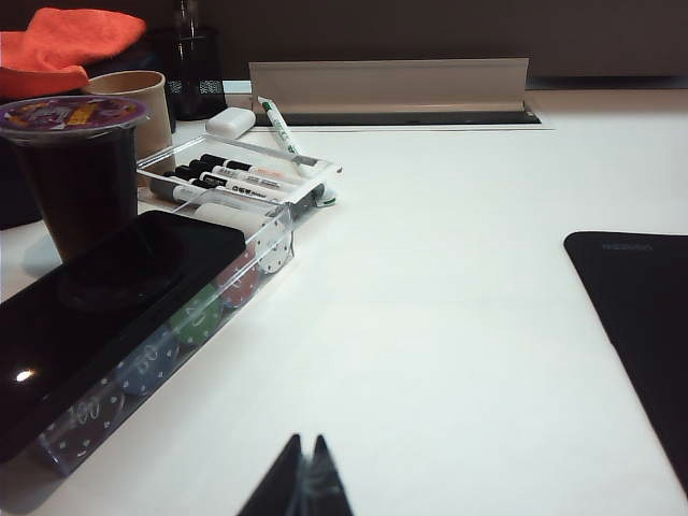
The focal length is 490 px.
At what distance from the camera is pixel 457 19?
2.094ft

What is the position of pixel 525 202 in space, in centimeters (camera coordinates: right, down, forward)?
(15.1, -5.0, 43.0)

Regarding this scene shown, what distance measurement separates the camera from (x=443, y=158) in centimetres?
51.3

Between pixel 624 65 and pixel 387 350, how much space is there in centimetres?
60.7

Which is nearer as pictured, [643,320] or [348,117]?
[643,320]

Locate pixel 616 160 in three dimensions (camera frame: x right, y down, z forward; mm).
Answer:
(267, -100, 497)

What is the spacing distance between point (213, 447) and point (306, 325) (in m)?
0.09

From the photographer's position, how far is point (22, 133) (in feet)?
0.86

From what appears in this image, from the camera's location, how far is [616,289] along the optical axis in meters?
0.32

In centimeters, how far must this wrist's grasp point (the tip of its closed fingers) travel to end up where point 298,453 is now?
15.0

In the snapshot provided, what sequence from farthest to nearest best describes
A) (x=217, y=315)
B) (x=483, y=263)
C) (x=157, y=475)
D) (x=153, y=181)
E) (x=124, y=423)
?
(x=153, y=181) → (x=483, y=263) → (x=217, y=315) → (x=124, y=423) → (x=157, y=475)

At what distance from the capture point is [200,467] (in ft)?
0.75

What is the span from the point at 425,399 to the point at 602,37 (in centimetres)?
60.8

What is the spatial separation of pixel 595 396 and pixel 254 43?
604mm

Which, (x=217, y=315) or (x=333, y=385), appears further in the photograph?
(x=217, y=315)

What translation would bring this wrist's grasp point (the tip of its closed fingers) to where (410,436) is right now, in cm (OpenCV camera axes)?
(3.7, 4.9, 14.5)

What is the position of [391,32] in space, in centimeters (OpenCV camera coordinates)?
(5.1, -30.1, 65.0)

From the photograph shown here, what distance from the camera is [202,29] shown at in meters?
0.62

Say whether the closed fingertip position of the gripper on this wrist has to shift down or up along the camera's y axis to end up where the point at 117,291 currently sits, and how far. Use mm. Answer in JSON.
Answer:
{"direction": "up", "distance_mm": 21}

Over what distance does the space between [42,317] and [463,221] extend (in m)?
0.30

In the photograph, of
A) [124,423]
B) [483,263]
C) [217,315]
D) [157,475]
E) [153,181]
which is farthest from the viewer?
[153,181]

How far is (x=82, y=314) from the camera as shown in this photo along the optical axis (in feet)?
0.78

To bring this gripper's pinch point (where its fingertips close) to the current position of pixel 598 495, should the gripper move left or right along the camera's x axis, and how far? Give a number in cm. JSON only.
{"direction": "right", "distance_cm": 11.6}

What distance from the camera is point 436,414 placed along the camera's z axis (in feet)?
0.82

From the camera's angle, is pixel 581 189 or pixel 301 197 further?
pixel 581 189

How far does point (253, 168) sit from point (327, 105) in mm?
254

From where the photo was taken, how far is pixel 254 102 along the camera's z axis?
65.0 cm
